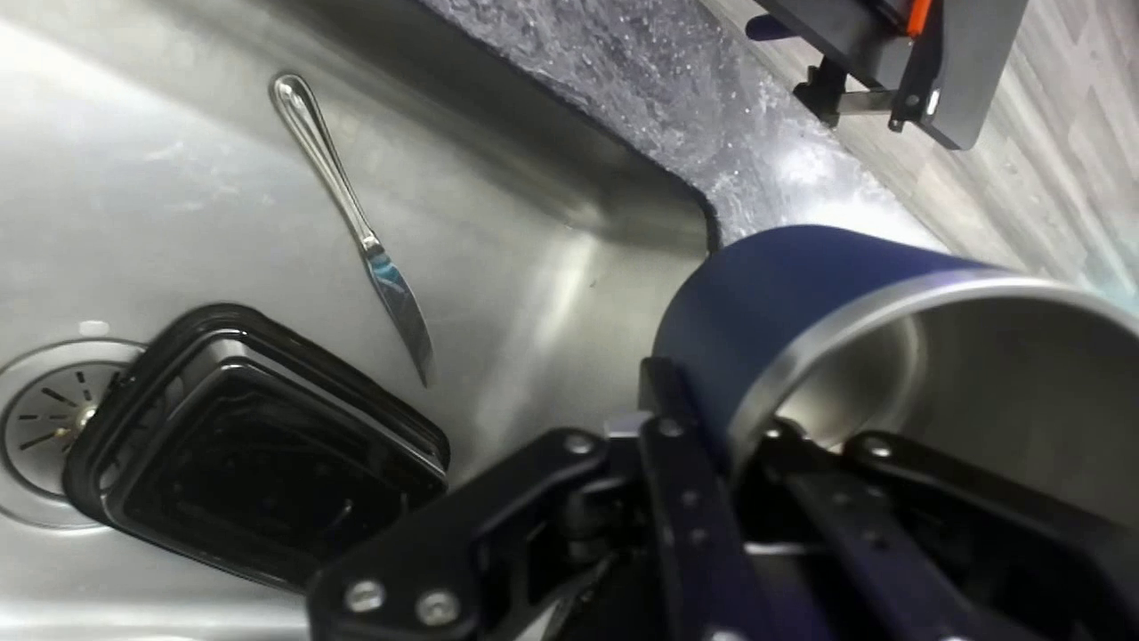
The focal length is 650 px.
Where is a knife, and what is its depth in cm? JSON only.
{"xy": [355, 210], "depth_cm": 41.9}
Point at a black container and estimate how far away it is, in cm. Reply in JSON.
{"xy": [275, 462], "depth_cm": 39.1}
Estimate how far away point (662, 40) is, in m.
0.343
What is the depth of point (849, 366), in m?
0.203
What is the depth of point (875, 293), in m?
0.121
